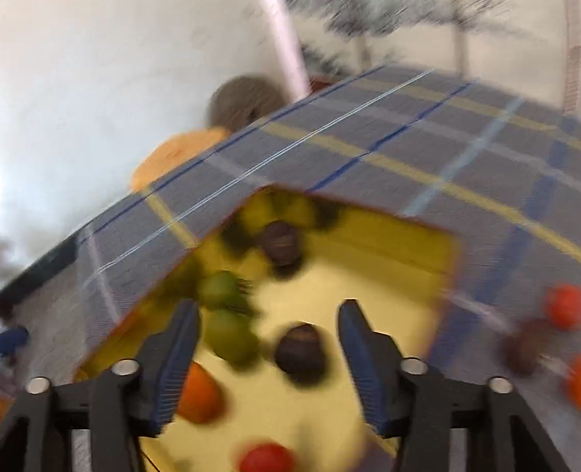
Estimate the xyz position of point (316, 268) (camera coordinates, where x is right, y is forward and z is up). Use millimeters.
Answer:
(22, 260, -27)

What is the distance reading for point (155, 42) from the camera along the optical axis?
3.983 ft

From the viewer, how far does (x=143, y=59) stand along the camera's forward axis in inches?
48.41

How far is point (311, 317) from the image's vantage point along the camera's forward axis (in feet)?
0.749

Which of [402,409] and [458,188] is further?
[458,188]

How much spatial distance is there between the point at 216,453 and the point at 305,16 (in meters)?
1.708

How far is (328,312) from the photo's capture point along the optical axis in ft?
0.747

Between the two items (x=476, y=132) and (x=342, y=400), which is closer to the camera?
(x=342, y=400)

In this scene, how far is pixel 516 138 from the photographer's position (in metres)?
0.320

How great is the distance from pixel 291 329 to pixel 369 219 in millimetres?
100

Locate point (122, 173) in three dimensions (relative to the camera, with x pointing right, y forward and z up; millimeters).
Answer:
(-881, 1462, 328)

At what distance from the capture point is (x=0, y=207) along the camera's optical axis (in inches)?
43.51

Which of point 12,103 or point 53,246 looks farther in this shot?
point 53,246

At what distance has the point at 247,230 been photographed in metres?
0.279

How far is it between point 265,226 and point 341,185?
113 mm

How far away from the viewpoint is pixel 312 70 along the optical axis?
1.583m

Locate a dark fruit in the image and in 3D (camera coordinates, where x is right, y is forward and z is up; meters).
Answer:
(301,351), at (0.007, 0.182, -0.070)

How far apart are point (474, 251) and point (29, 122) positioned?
5.556 feet
